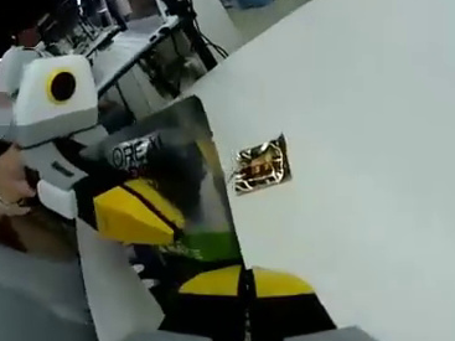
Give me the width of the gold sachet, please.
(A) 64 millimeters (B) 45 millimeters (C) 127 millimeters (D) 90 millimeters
(A)
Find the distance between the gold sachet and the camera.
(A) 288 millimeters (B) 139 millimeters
(A)
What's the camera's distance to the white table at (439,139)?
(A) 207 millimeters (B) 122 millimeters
(A)
